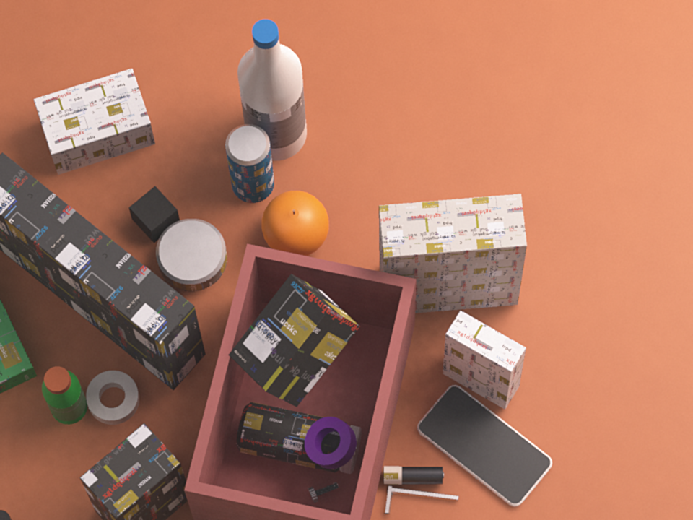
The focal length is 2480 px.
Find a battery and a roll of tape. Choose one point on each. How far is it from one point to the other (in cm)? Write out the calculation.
Battery: pixel (413, 475), depth ≈ 292.9 cm
Roll of tape: pixel (103, 385), depth ≈ 297.4 cm
Gap across the image ≈ 38.5 cm
Depth gap = 297.4 − 292.9 = 4.5 cm
Distance = √(gap across the image² + depth gap²) = √(38.5² + 4.5²) = 38.8 cm
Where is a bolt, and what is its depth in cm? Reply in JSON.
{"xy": [321, 491], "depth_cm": 293.0}
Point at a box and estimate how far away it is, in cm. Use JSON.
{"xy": [97, 277], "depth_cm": 284.1}
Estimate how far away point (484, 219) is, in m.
2.831
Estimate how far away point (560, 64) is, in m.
3.125
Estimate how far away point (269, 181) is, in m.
3.030
